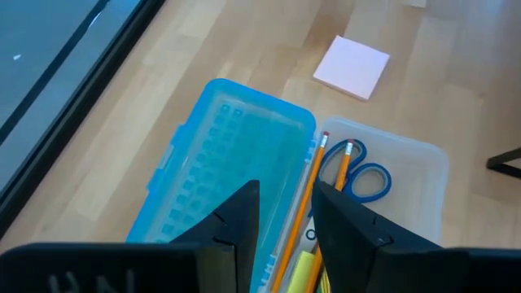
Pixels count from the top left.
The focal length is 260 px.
If the camera image were accidentally flipped horizontally twice, which side of the gripper would the blue-handled scissors be on, left or right?
[A] left
[B] right
-> B
Which side of the gripper, from the camera's view, would a correct description put the blue-handled scissors on, left or right?
[A] right
[B] left
-> A
